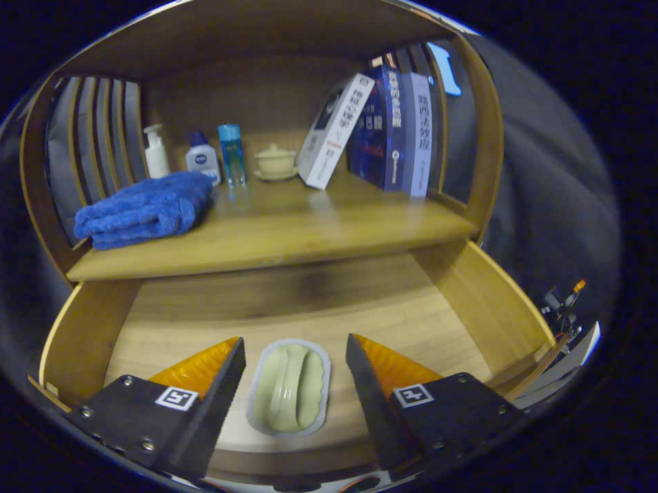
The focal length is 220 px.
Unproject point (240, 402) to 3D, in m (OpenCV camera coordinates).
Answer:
(-0.081, 0.180, 0.158)

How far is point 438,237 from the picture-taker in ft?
0.791

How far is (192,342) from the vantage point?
0.212m

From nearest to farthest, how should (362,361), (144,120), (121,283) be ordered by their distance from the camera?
(362,361), (121,283), (144,120)

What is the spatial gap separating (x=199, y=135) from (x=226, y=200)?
0.183 metres

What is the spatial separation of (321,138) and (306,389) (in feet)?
1.296

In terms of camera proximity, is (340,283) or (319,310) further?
(340,283)

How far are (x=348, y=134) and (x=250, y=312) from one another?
335 mm

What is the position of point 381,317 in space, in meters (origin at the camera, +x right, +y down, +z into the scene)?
(0.071, 0.105, 0.277)

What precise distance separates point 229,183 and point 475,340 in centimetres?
50.5

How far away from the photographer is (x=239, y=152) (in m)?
0.357

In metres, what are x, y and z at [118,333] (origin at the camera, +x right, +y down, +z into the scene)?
(-0.288, 0.140, 0.183)

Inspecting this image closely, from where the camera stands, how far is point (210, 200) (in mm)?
315

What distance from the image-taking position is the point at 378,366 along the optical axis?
10.3cm

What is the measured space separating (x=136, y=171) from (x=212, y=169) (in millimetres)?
173

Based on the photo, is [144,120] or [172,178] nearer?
[172,178]

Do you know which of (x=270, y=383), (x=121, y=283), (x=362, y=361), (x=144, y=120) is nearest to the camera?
(x=362, y=361)

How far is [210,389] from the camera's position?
0.071 meters

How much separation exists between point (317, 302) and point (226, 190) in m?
0.277

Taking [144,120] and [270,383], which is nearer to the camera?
[270,383]

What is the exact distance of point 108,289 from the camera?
186 millimetres

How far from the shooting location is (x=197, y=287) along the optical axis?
29.9 centimetres

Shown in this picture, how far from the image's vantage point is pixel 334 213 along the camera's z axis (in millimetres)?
276
